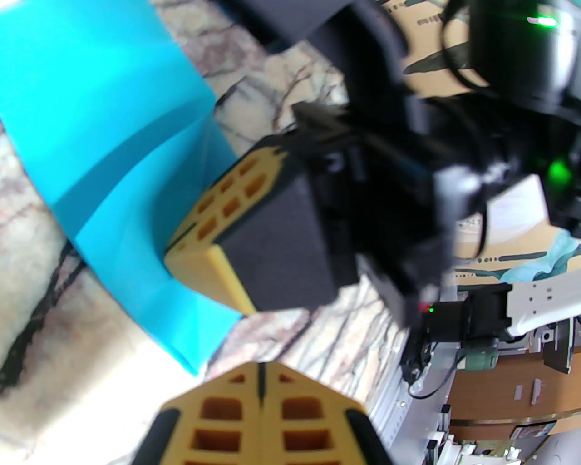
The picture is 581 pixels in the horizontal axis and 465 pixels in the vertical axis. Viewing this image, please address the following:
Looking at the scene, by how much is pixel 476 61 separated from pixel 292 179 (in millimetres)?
97

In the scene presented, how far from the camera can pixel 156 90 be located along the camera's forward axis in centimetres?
12.8

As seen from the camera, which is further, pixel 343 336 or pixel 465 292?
pixel 465 292

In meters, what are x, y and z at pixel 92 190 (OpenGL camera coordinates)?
(-0.067, 0.013, -0.104)

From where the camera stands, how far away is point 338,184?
9.9 cm

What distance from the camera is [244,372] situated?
0.262 feet

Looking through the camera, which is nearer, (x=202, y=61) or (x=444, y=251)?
(x=444, y=251)

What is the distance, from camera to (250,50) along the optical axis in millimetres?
182

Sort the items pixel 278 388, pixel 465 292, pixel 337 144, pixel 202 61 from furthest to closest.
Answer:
pixel 465 292 > pixel 202 61 > pixel 337 144 > pixel 278 388

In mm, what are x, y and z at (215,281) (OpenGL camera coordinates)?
(-17, -20, -106)

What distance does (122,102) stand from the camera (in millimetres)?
116

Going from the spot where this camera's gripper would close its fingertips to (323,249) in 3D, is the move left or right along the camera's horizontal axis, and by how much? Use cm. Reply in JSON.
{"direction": "right", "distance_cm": 2.6}

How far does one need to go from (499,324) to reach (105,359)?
39.9cm

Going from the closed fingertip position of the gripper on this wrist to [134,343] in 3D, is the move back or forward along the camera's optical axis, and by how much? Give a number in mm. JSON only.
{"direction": "forward", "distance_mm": 20}

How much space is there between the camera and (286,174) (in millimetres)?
93

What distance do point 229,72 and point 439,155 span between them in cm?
13.9

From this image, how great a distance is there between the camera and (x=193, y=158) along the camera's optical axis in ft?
0.463

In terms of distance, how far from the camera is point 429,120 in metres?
0.102

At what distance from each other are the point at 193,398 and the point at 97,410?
0.068m

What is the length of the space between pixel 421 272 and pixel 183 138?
0.115 m

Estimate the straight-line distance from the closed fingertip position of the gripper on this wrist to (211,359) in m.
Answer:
0.055

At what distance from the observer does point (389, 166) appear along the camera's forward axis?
0.282ft

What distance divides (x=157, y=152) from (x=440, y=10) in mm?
582

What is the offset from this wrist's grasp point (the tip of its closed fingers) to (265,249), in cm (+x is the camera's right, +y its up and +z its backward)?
(0.6, 3.8, -0.6)

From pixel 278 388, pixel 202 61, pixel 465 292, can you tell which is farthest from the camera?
pixel 465 292

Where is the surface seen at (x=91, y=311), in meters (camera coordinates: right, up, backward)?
(-0.067, -0.034, -0.101)

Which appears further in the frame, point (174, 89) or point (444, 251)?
point (174, 89)
